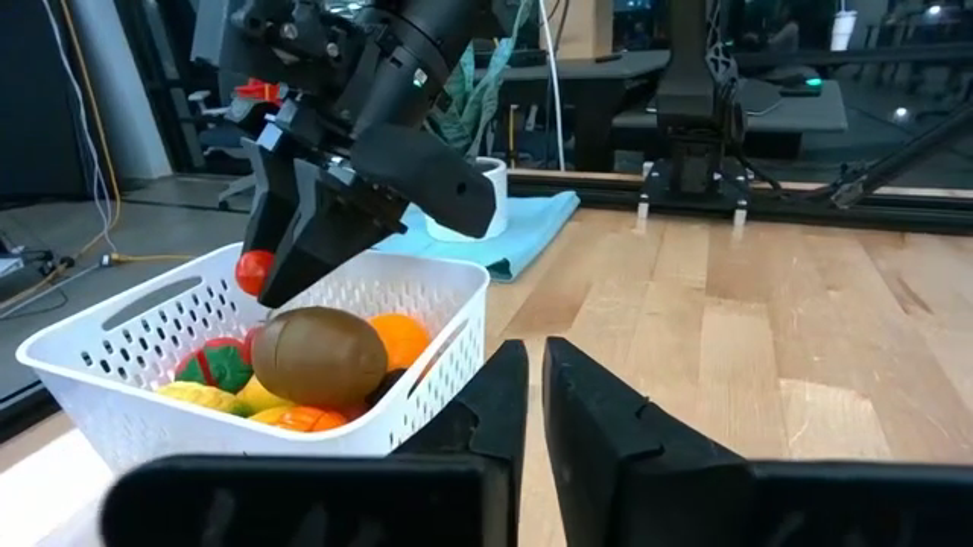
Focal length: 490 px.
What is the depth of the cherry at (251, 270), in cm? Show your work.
True span: about 2.2 cm
Edge pixels: (245, 291), (259, 249)
Span in the image = sqrt((259 - 245)^2 + (291 - 249)^2) = 44 px
Depth = focal length * true span / span in the image = 490 * 2.2 / 44 = 24.5 cm
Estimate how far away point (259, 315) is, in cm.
34.4
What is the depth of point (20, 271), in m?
2.572
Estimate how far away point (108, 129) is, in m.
3.782
